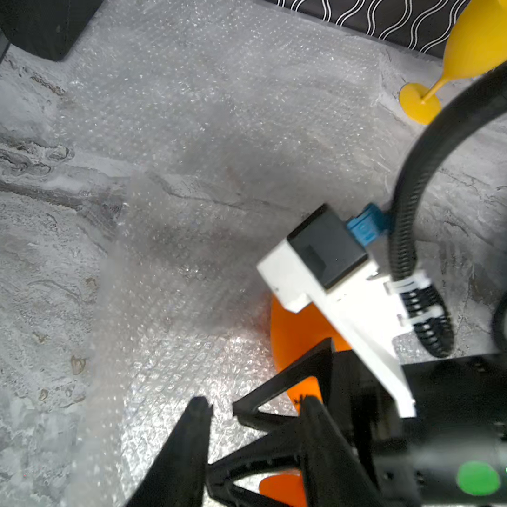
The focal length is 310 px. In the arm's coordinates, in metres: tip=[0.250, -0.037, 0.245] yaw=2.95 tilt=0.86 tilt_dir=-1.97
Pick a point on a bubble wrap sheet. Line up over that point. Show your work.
Bubble wrap sheet: at (231, 97)
Going straight down, the gripper lands at: (204, 387)
Gap right in the picture ≈ 0.017 m
Gap up in the picture ≈ 0.338 m
Picture right, in the arm's axes = (cos(yaw), sin(yaw)) = (cos(2.95), sin(2.95)) = (-0.982, 0.190)
Picture up, in the arm's axes = (-sin(yaw), cos(yaw)) = (-0.190, -0.982)
Move = gap right * picture right + gap up * picture up = 0.017 * (-0.982, 0.190) + 0.338 * (-0.190, -0.982) = (-0.081, -0.329) m
New position = tip + move = (0.250, -0.037) + (-0.081, -0.329) = (0.169, -0.366) m
Length of the move = sqrt((-0.081)^2 + (-0.329)^2) = 0.339 m
Lined up before moving (within 0.02 m)? 0.339 >= 0.02, so no
